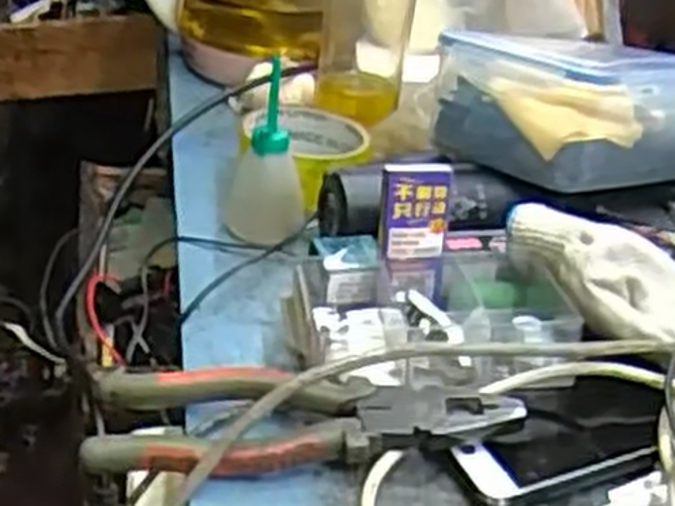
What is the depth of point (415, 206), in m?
0.596
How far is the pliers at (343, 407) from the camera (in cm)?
50.7
